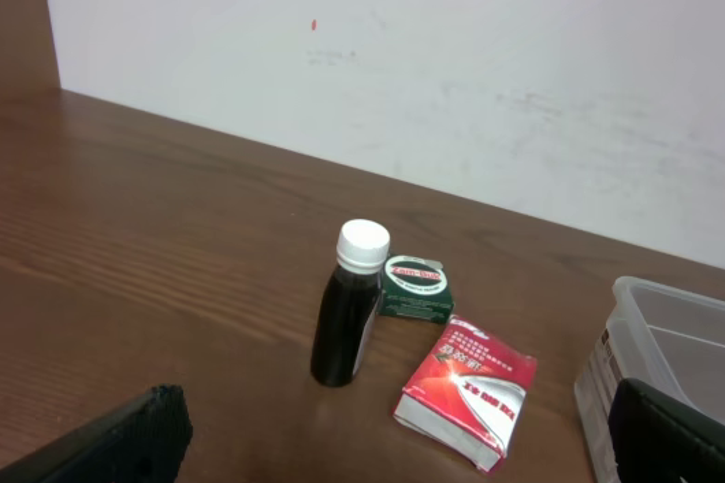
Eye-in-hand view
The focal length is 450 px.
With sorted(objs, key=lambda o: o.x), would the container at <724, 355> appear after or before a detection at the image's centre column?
after
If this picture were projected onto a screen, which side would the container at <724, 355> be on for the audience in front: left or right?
right
